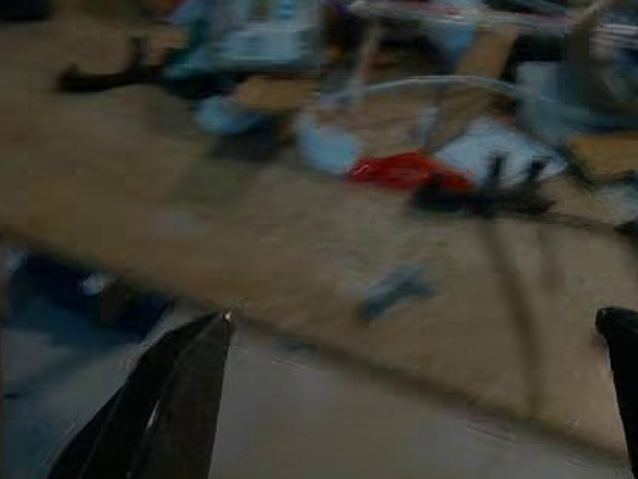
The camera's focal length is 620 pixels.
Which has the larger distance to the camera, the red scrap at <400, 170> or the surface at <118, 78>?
the surface at <118, 78>

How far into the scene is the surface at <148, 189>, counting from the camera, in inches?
about 13.1 inches

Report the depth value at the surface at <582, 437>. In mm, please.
about 224 millimeters

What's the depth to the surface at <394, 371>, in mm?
about 248 millimeters

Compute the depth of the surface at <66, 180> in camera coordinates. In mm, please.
about 341 millimeters

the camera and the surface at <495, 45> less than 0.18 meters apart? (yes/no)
no

